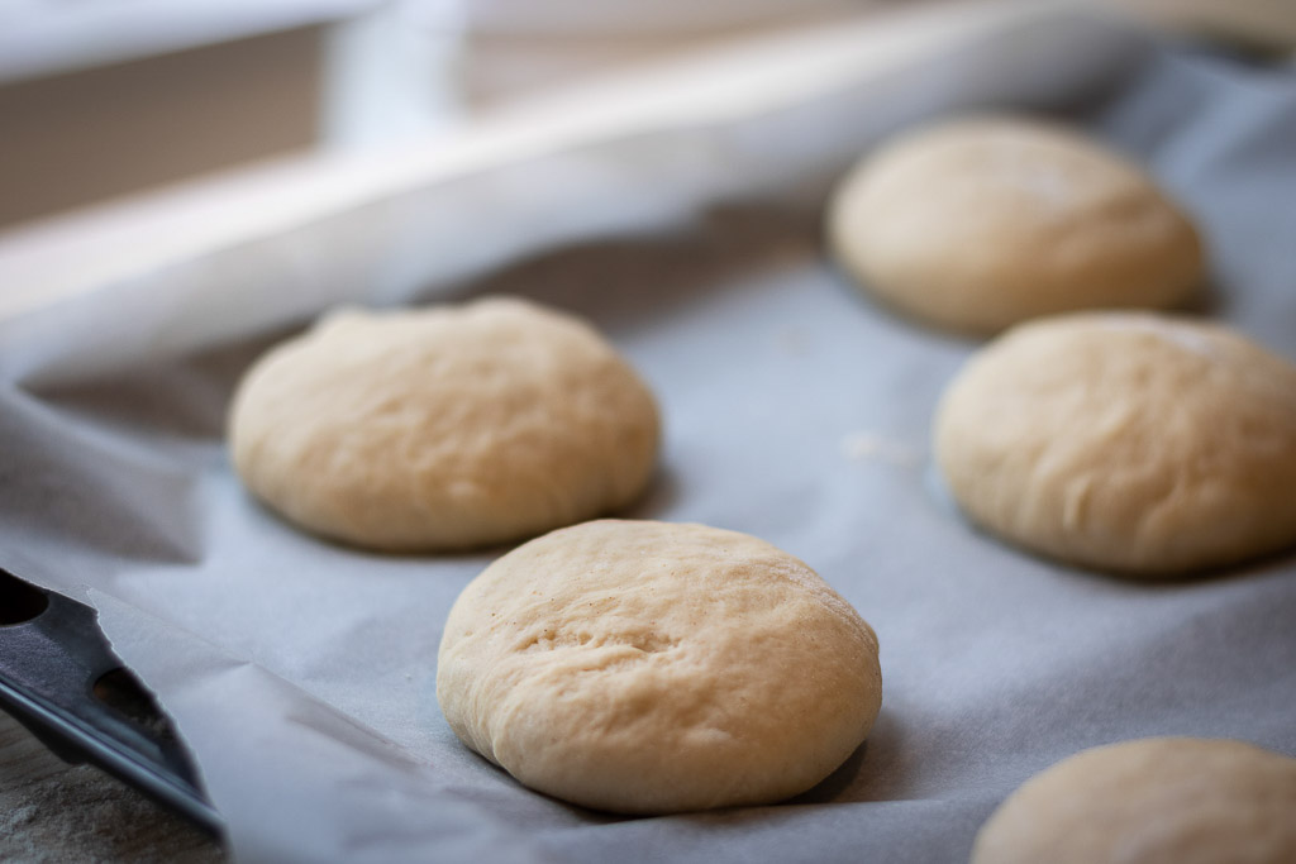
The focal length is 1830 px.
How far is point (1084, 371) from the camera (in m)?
0.480
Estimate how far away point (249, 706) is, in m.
0.337
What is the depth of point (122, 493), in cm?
44.2
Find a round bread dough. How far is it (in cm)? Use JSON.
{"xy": [658, 667], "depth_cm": 36.0}
